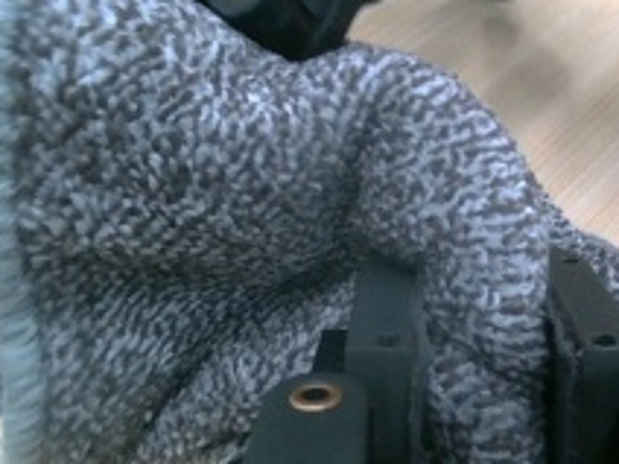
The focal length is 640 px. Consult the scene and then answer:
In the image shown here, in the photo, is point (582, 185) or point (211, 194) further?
point (582, 185)

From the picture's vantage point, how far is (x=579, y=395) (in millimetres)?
69

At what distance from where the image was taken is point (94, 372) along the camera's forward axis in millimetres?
92

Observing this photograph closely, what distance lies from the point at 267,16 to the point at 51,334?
53 mm

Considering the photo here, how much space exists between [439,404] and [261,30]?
0.056 meters

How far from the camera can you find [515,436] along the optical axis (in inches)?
3.00

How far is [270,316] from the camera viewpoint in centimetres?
9.8

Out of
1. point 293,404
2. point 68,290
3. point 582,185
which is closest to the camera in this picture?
point 293,404

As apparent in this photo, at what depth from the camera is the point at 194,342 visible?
0.319 feet

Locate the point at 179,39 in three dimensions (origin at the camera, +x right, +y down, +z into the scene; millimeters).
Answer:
(-15, -23, 82)

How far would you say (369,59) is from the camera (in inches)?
3.39

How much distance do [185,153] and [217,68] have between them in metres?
0.011

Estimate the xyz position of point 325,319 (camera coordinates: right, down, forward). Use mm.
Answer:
(3, 13, 95)

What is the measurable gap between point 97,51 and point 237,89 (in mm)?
16

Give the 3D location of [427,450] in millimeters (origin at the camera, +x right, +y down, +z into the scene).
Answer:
(15, 29, 81)

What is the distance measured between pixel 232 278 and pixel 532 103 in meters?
0.129

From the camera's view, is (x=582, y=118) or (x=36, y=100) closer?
(x=36, y=100)

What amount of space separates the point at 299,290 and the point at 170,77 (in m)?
0.036

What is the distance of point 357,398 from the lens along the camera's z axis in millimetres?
67

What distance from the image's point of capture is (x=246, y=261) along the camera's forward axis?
9.3 centimetres

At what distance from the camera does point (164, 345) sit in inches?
3.76

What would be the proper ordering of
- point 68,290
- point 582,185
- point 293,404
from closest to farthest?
1. point 293,404
2. point 68,290
3. point 582,185

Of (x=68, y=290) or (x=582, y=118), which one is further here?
(x=582, y=118)
